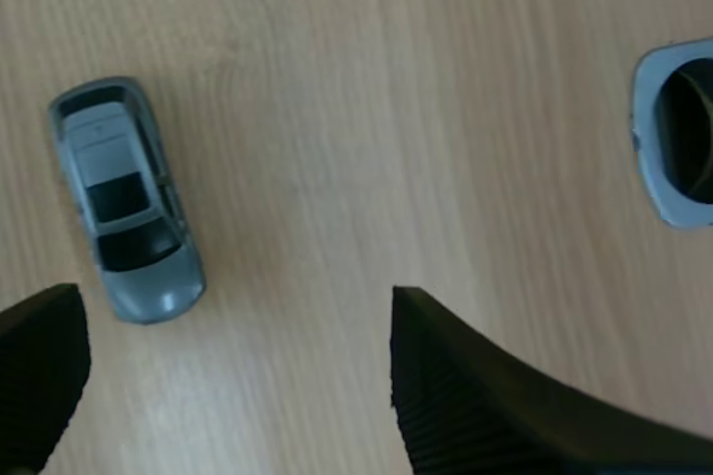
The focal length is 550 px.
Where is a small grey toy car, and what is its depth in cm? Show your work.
Pixel: (124, 199)
Edges: (88, 82), (165, 319)
Size in the image = √((165 − 88)² + (319 − 82)²) = 249 px
Real size ≈ 6.7 cm
Depth = focal length × real size ÷ size in the image = 550 × 6.7 ÷ 249 = 14.8 cm
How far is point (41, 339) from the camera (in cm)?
9.8
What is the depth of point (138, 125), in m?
0.141
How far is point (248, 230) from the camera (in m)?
0.168
